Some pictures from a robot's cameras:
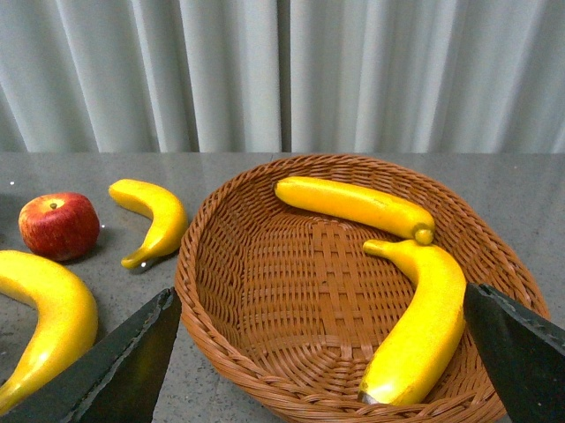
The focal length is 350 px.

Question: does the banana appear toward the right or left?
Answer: Left.

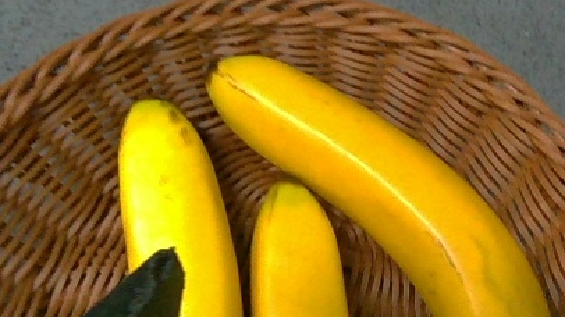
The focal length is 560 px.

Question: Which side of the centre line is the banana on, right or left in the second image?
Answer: Right.

